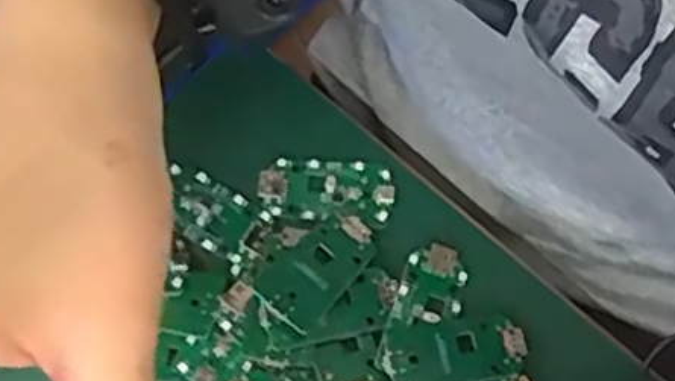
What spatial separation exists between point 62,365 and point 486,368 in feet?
0.77

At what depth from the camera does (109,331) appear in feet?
0.66

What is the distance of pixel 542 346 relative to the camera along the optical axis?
16.01 inches

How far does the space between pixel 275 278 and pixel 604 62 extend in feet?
0.61

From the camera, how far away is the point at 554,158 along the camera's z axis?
0.42 m

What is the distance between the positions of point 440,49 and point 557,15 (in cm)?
10.6

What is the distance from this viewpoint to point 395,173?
17.23 inches

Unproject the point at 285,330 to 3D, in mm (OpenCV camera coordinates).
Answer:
(-22, 61, 394)

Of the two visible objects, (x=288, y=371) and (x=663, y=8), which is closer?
(x=663, y=8)

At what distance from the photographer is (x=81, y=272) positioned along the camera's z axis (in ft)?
0.65

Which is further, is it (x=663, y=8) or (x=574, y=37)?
(x=574, y=37)

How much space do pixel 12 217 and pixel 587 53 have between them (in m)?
0.18

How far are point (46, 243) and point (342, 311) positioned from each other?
0.23m

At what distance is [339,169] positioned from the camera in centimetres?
43.8

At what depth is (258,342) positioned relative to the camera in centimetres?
39.6

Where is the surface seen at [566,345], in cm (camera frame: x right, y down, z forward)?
(10.7, 7.2, 40.8)

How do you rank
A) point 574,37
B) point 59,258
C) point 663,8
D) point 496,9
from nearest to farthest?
point 59,258, point 663,8, point 574,37, point 496,9

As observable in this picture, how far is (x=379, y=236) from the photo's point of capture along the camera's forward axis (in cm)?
42.6

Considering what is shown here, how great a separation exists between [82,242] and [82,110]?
0.109 ft

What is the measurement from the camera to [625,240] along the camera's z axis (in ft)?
1.44

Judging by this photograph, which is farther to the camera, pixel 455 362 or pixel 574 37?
pixel 455 362

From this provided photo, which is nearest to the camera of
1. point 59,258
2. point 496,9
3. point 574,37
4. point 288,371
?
point 59,258

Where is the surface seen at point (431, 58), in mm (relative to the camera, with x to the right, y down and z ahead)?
(42, -58, 391)
